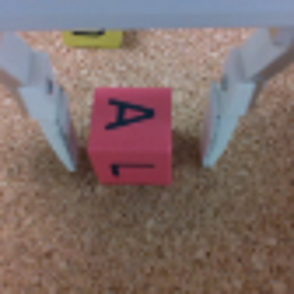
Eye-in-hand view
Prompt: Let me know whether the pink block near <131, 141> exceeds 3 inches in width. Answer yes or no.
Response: no

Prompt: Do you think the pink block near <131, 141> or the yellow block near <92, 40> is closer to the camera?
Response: the pink block

